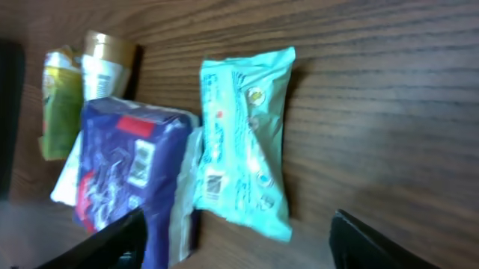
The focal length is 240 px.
Relative to the jaws and in their own frame, the white squeeze tube is 13.0 cm to the left, 4.2 cm up and 17.9 cm forward.
Measured left/right from the fingertips, the purple pack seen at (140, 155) sits 7.2 cm to the left.
The gap between the jaw tips and the mint-green packet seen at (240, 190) is about 7.9 cm.
Projected onto the approach axis, the distance from the fingertips to the purple pack comes to 8.4 cm.
